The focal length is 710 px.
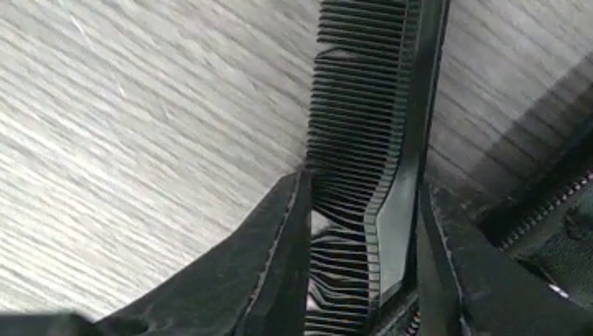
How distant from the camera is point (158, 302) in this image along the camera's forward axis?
0.285 feet

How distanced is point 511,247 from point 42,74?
10.0 centimetres

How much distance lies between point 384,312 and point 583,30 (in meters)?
0.074

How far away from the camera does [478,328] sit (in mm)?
72

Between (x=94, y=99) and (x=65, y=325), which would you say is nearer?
(x=65, y=325)

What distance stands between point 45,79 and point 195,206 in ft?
0.132

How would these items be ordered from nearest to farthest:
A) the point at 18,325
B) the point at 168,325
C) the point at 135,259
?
the point at 18,325, the point at 168,325, the point at 135,259

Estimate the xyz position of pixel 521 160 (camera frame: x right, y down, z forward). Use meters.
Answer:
(0.047, -0.002, 0.144)

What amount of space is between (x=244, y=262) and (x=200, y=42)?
54 millimetres

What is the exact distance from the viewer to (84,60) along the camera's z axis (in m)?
0.143

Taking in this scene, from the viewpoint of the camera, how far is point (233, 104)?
0.144m

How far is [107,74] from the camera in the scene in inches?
5.66

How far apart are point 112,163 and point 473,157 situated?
0.076m

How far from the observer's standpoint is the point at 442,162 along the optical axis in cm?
14.6

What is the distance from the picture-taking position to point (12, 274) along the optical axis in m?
0.178

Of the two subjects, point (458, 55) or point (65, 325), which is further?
point (458, 55)

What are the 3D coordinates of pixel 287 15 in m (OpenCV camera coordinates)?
(-0.001, -0.028, 0.132)

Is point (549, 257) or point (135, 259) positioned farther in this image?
point (135, 259)

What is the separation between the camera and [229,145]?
15.0cm

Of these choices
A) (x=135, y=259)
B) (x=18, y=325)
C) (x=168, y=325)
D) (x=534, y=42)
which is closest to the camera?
(x=18, y=325)

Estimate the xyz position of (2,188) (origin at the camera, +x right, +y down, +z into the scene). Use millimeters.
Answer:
(-63, 4, 163)

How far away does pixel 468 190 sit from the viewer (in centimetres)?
14.9

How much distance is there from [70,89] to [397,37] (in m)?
0.066
